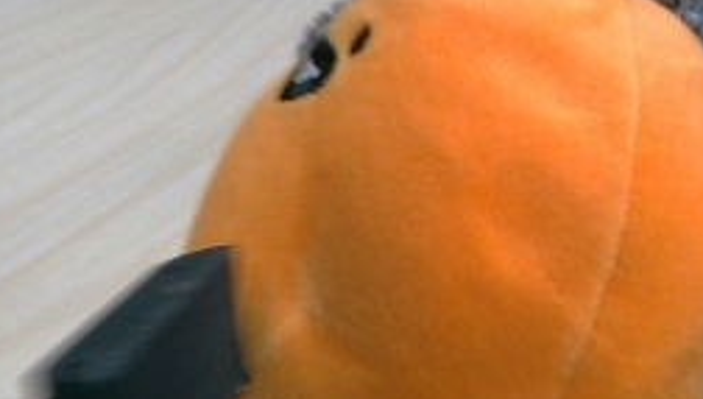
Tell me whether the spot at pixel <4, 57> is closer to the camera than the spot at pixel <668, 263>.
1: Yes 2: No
2

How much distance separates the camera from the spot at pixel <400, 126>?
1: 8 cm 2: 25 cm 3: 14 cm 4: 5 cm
1

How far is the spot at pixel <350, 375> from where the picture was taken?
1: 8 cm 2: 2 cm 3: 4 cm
1

